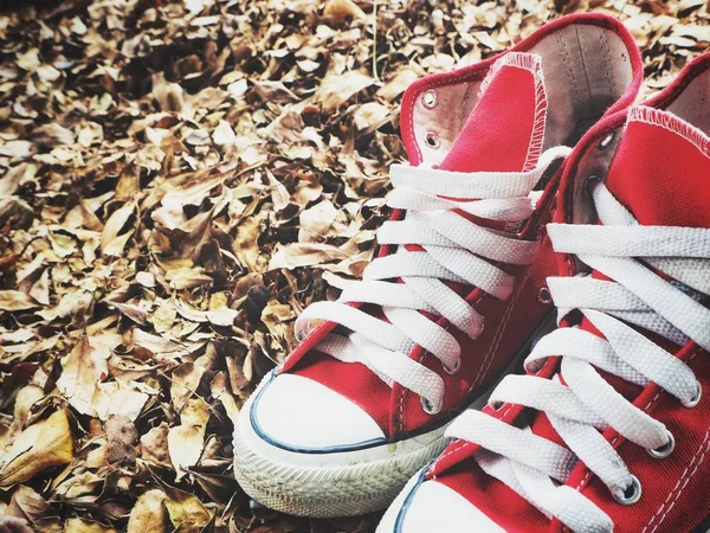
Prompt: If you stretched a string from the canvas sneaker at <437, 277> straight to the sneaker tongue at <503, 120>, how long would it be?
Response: Approximately 8.1 cm.

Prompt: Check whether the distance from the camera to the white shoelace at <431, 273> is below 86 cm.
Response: Yep.

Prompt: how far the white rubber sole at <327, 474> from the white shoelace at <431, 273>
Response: Approximately 10.7 cm.

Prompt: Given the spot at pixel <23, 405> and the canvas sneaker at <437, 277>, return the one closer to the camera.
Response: The canvas sneaker at <437, 277>.

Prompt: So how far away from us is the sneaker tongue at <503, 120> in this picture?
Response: Approximately 44.1 cm.

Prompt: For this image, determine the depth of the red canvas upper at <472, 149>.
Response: Approximately 44.6 cm.

